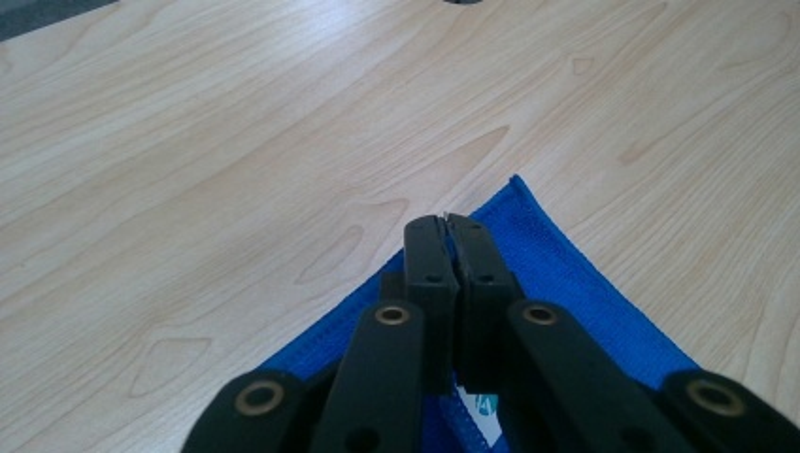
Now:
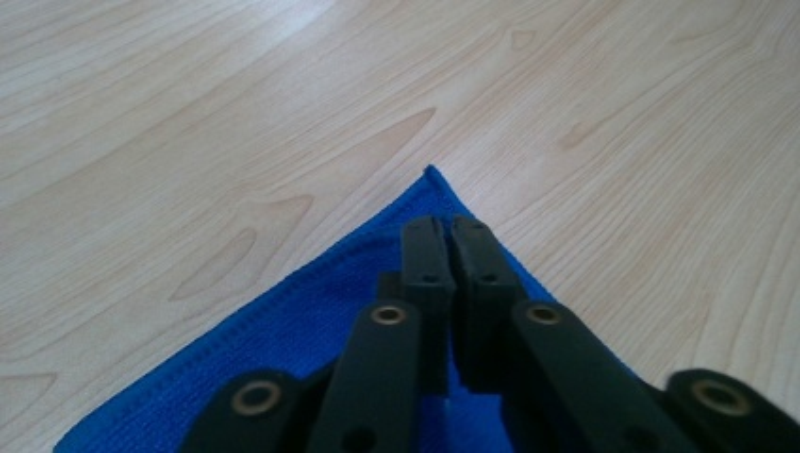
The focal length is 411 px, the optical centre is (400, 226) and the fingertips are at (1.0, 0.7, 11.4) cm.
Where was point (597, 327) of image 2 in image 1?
[659, 322]
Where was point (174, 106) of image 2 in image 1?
[289, 121]
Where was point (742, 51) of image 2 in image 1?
[788, 76]
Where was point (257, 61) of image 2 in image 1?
[354, 83]
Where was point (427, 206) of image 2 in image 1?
[510, 210]
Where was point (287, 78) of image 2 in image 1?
[381, 98]
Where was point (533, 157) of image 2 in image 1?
[596, 170]
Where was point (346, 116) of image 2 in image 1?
[432, 131]
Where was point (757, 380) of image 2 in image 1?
out of view
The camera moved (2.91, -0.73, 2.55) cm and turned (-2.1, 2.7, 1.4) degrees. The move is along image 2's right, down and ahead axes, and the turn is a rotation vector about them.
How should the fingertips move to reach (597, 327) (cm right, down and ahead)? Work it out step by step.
Match in image 1: (659, 322)
Lens distortion: small
With the camera's turn undone = (659, 322) rotated by (2.1, -2.7, -1.4) degrees = (633, 298)
Disparity in x = 633 - 597 = 36 px
Pixels from centre = 633 - 400 = 233 px
Depth = (focal length * move right - pixels from centre * move ahead) / disparity = (411 * 2.91 - 233 * 2.55) / 36 = (1196.01 - 594.15) / 36 = 601.86 / 36 = 16.7 cm
Right of the camera = (x - centre x) * depth / focal length = (597 - 400) * 16.7 / 411 = 8.0 cm
Down from the camera = (y - centre y) * depth / focal length = (327 - 226) * 16.7 / 411 = 4.1 cm
From the fingertips = (right, down, depth) - fingertips = (8.0, 4.1, 16.7) - (1.0, 0.7, 11.4) = (7.0, 3.4, 5.3) cm
Between the fingers? no
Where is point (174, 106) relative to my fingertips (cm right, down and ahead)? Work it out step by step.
Match in image 1: (289, 121)
Lens distortion: small
With the camera's turn undone = (289, 121) rotated by (2.1, -2.7, -1.4) degrees = (264, 106)
Disparity in x = 264 - 174 = 90 px
Pixels from centre = 264 - 400 = -136 px
Depth = (focal length * move right - pixels from centre * move ahead) / disparity = (411 * 2.91 - (-136) * 2.55) / 90 = (1196.01 - (-346.8)) / 90 = 1542.81 / 90 = 17.1 cm
Right of the camera ~ -9.5 cm
Down from the camera ~ -5.1 cm
From the fingertips = (right, down, depth) - fingertips = (-9.5, -5.1, 17.1) - (1.0, 0.7, 11.4) = (-10.5, -5.8, 5.7) cm
Between the fingers? no
